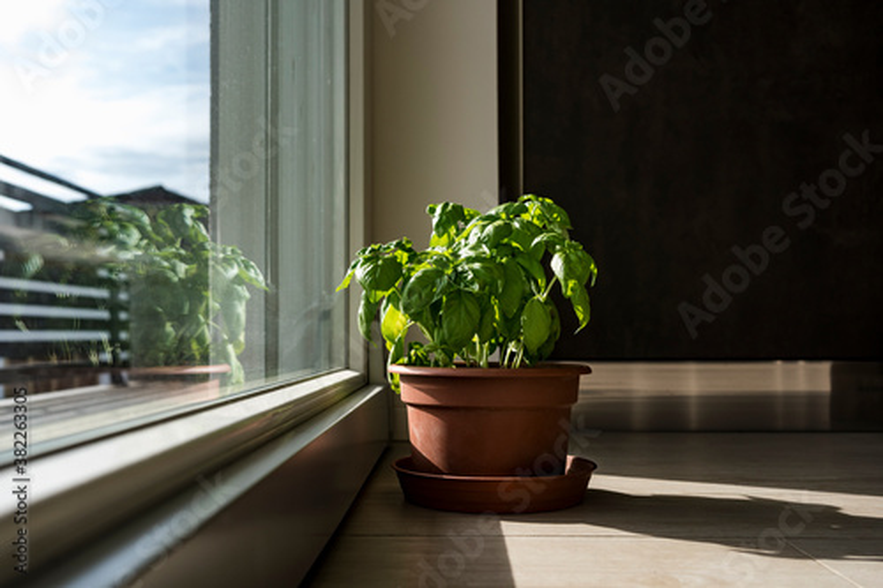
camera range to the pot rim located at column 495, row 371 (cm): 109.0
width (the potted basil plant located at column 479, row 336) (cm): 22.0
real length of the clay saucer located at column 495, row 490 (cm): 15.0
